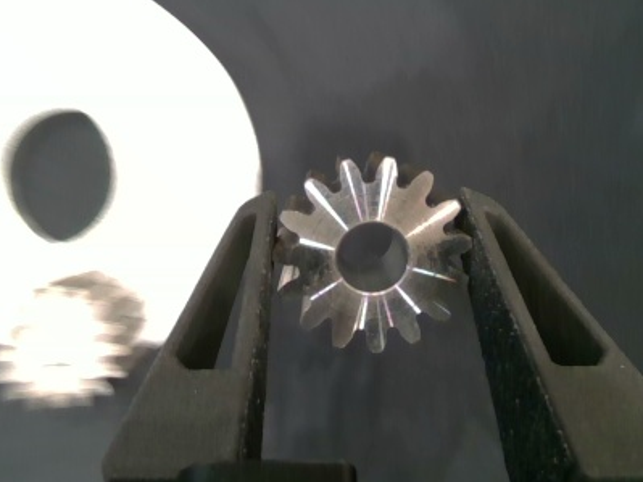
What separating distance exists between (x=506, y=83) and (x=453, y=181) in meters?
0.038

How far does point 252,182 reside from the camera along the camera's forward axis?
182 millimetres

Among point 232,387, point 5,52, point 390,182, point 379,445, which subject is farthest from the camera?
point 379,445

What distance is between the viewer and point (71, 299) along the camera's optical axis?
0.168 meters

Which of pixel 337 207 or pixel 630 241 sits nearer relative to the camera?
pixel 337 207

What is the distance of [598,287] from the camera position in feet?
0.619

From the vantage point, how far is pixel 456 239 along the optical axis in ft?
0.351

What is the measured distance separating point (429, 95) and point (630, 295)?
0.102 m

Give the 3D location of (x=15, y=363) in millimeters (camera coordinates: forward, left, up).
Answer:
(169, 100, -40)

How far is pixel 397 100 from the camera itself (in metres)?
0.181

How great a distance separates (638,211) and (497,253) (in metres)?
0.120

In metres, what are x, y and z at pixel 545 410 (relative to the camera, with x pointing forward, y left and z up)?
(0.072, -0.031, -0.023)

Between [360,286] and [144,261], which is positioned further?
[144,261]

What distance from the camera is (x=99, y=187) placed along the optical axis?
0.617ft

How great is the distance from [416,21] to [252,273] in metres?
0.125

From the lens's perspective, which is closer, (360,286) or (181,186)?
(360,286)

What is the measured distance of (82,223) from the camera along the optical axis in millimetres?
190

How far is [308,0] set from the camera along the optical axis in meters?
0.178

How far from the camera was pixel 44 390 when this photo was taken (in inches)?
6.62

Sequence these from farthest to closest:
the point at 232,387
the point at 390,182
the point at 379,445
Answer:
1. the point at 379,445
2. the point at 390,182
3. the point at 232,387

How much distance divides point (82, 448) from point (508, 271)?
0.186m

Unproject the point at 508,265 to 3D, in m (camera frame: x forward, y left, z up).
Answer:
(0.100, -0.036, -0.005)

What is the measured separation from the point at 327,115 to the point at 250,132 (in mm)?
28
